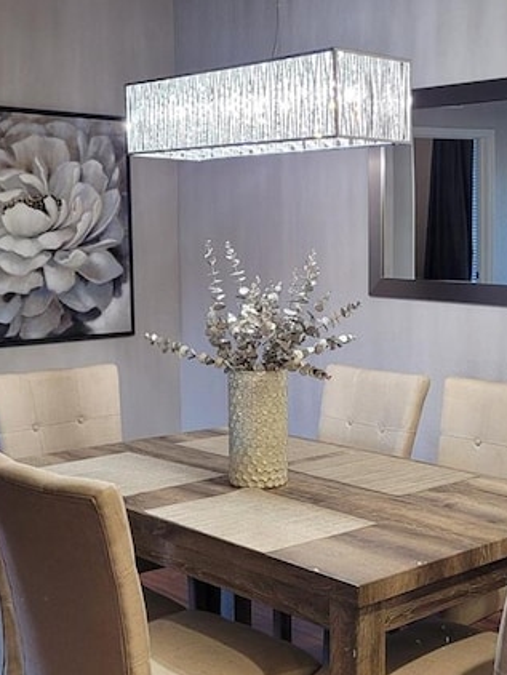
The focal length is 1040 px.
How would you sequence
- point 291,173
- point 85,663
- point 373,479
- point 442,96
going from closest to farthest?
point 85,663, point 373,479, point 442,96, point 291,173

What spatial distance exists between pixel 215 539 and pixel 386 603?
17.3 inches

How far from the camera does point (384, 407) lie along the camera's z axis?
11.0ft

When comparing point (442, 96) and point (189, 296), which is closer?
point (442, 96)

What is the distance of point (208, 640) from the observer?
244 centimetres

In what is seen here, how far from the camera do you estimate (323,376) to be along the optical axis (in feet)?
9.20

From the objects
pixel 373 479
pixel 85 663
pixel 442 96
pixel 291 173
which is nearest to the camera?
pixel 85 663

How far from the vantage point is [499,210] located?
375cm

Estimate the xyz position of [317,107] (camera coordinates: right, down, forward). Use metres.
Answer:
(0.15, -0.54, 2.48)

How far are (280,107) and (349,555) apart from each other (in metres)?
1.11

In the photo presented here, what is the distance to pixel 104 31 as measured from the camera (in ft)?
16.4

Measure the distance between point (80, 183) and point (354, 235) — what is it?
1361 mm

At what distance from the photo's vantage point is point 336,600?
6.58 ft

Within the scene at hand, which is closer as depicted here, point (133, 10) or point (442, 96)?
point (442, 96)

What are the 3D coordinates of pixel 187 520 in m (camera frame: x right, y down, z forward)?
(-0.15, 0.43, 2.43)

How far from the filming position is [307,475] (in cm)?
289

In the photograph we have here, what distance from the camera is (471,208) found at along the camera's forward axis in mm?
3866

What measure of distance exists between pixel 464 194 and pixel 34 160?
198 cm

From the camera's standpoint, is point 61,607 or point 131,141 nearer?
point 61,607

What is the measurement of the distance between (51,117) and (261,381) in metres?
2.56

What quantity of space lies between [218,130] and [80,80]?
7.94 ft

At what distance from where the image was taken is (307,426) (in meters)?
4.68

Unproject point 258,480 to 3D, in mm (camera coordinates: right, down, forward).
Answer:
(13, 381, 2754)
